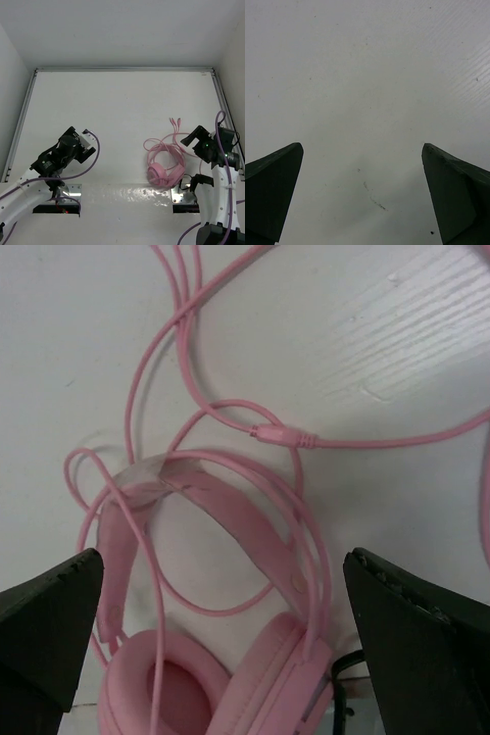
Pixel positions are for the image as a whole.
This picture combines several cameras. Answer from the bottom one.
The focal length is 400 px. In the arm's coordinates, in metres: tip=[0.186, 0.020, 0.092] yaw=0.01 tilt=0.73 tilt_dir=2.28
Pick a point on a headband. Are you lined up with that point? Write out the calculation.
Headband: pixel (234, 512)
Where the gripper would land if lowered vertically: (311, 485)
Offset right in the image: about -0.036 m
Offset up in the image: about -0.015 m
Image right, in the arm's axes = (cos(yaw), sin(yaw)) = (cos(0.01), sin(0.01)) = (1.000, 0.010)
Image up, in the arm's axes = (-sin(yaw), cos(yaw)) = (-0.010, 1.000)
Move = offset right * image right + offset up * image up = -0.036 * (1.000, 0.010) + (-0.015) * (-0.010, 1.000) = (-0.036, -0.015) m
New position = tip + move = (0.186, 0.020) + (-0.036, -0.015) = (0.150, 0.005) m
Length of the move = sqrt((-0.036)^2 + (-0.015)^2) = 0.039 m
Lined up (within 0.02 m)? 0.039 >= 0.02, so no
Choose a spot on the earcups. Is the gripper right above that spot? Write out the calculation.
Earcups: pixel (204, 685)
Where the gripper would land if lowered vertically: (311, 485)
Offset right in the image: about -0.066 m
Offset up in the image: about -0.159 m
Image right, in the arm's axes = (cos(yaw), sin(yaw)) = (cos(0.01), sin(0.01)) = (1.000, 0.010)
Image up, in the arm's axes = (-sin(yaw), cos(yaw)) = (-0.010, 1.000)
Move = offset right * image right + offset up * image up = -0.066 * (1.000, 0.010) + (-0.159) * (-0.010, 1.000) = (-0.064, -0.160) m
New position = tip + move = (0.186, 0.020) + (-0.064, -0.160) = (0.122, -0.140) m
Length of the move = sqrt((-0.064)^2 + (-0.160)^2) = 0.172 m
Lined up (within 0.02 m)? 0.172 >= 0.02, so no
